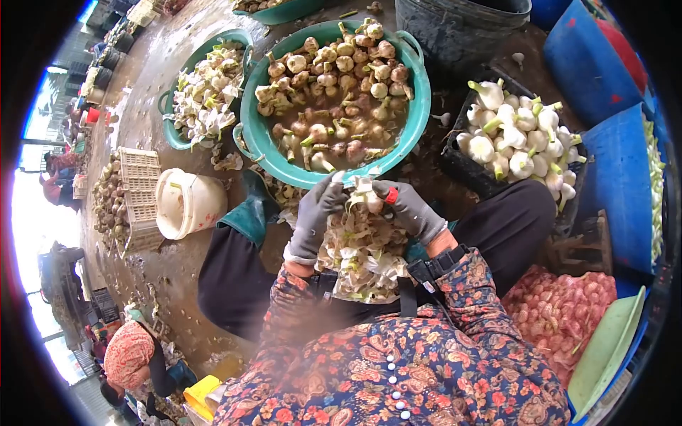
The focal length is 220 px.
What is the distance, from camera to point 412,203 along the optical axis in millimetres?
341

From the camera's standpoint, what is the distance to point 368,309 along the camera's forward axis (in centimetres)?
42.9

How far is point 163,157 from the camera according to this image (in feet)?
2.837

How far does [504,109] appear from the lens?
14.44 inches

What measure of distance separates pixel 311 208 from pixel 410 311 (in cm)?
24.3

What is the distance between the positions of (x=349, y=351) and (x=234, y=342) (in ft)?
3.291

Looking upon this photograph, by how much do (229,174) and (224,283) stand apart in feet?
1.759

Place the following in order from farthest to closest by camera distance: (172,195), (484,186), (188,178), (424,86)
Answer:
(172,195), (188,178), (484,186), (424,86)

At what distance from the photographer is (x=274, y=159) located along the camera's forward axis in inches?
23.26

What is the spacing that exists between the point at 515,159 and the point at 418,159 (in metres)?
0.304

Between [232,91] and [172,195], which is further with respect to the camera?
[172,195]

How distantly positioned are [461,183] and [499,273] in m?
0.385

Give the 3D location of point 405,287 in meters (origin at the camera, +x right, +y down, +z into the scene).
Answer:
(0.117, 0.144, 0.410)

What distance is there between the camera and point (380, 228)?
24.09 inches

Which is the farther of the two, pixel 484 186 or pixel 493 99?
pixel 484 186

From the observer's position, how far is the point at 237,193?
30.11 inches

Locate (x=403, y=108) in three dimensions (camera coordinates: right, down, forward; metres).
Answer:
(0.162, -0.308, 0.561)

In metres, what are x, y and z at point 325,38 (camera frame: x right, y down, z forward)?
(-0.072, -0.564, 0.522)

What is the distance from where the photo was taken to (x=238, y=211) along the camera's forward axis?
1.824 ft

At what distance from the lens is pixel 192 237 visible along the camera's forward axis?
2.727 ft

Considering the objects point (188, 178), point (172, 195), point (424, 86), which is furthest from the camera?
point (172, 195)

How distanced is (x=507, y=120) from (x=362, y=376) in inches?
21.69

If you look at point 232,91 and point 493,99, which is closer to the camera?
point 493,99
